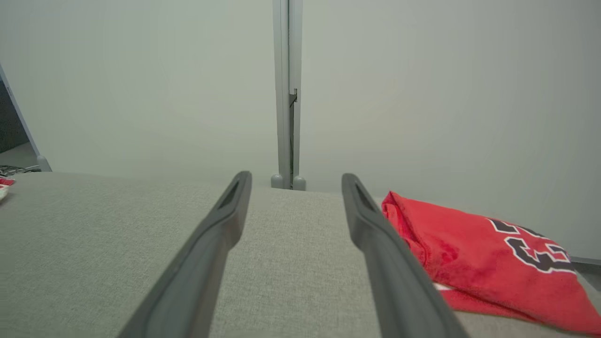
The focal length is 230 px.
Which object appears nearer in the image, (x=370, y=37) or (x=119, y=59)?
(x=370, y=37)

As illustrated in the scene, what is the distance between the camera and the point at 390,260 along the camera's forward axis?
0.066 m

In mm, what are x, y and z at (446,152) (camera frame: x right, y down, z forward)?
(394, -39, 603)

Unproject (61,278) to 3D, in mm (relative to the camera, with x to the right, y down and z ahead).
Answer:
(-253, 119, 230)

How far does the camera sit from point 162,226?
0.311m

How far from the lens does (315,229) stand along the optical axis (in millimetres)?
314

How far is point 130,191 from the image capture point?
409mm

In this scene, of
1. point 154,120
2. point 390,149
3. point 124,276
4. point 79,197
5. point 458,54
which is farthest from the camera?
point 154,120

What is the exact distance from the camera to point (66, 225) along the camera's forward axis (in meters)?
0.307

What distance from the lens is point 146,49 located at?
0.614m

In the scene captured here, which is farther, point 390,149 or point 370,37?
point 390,149

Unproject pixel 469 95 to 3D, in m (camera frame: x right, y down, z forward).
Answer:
(0.410, -0.172, 0.536)

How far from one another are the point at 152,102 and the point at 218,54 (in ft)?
0.877

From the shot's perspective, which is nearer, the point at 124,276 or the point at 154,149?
the point at 124,276

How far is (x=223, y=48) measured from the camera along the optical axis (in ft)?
1.908

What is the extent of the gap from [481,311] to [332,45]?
0.550 meters

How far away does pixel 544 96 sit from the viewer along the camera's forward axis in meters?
0.507

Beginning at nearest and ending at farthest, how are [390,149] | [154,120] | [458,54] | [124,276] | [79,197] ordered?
[124,276] < [79,197] < [458,54] < [390,149] < [154,120]

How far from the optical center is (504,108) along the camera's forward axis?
0.534 m

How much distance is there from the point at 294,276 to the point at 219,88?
1.813 ft

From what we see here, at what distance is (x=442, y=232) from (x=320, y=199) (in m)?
0.188

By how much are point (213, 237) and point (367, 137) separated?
0.600 metres

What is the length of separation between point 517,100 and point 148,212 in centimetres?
80.2
